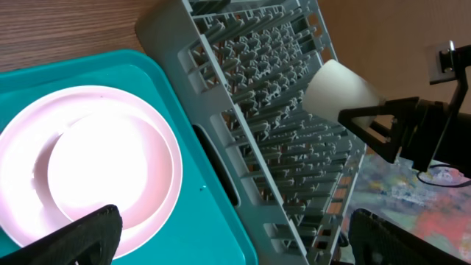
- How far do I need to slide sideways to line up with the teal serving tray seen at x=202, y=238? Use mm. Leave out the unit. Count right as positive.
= -50
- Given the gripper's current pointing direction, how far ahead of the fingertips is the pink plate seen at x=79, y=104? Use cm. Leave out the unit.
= 17.1
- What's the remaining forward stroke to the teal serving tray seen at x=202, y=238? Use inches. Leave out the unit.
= 6.9
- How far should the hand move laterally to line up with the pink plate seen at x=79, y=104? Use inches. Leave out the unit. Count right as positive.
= -6.6
